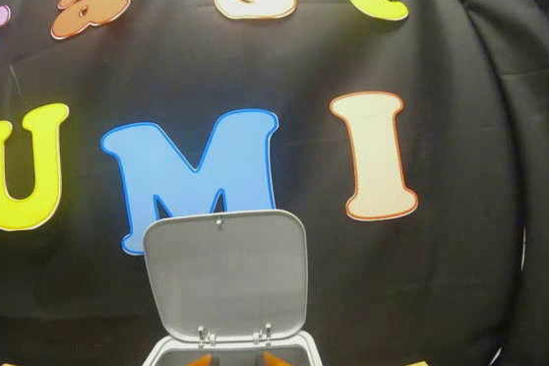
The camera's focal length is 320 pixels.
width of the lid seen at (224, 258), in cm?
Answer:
18.9
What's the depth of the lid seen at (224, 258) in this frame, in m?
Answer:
0.362
